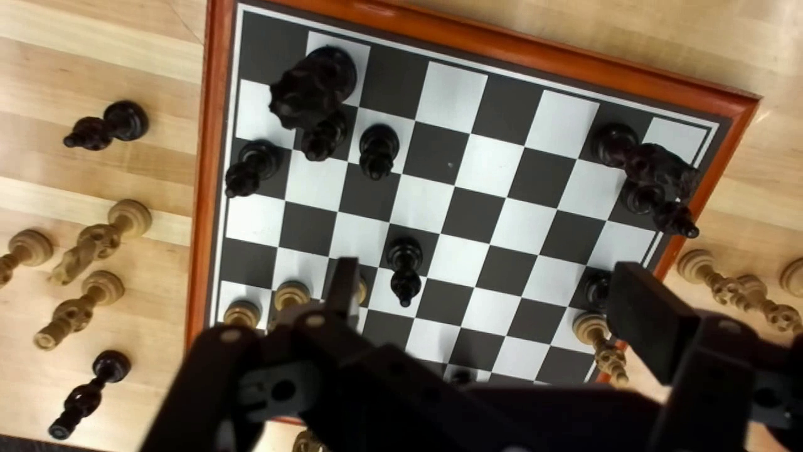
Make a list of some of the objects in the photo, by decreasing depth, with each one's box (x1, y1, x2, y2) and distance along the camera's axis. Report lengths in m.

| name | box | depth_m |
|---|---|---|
| black chess piece | [48, 350, 131, 440] | 0.412 |
| light wooden chess piece | [34, 271, 125, 350] | 0.378 |
| light wooden chess piece | [573, 313, 629, 385] | 0.366 |
| light wooden chess piece | [224, 299, 262, 329] | 0.366 |
| light wooden chess piece | [677, 249, 755, 312] | 0.365 |
| light wooden chess piece | [0, 229, 53, 288] | 0.363 |
| light wooden chess piece | [274, 281, 311, 311] | 0.358 |
| black chess piece | [583, 270, 612, 312] | 0.355 |
| light wooden chess piece | [49, 200, 152, 286] | 0.349 |
| light wooden chess piece | [737, 275, 803, 334] | 0.348 |
| black chess piece | [386, 237, 423, 307] | 0.340 |
| chess board | [189, 1, 743, 384] | 0.336 |
| black chess piece | [63, 100, 149, 151] | 0.314 |
| black chess piece | [225, 140, 282, 198] | 0.309 |
| black chess piece | [592, 124, 700, 200] | 0.303 |
| black chess piece | [620, 180, 699, 239] | 0.287 |
| black chess piece | [359, 124, 400, 180] | 0.287 |
| black chess piece | [301, 110, 348, 161] | 0.266 |
| black chess piece | [269, 46, 357, 131] | 0.203 |

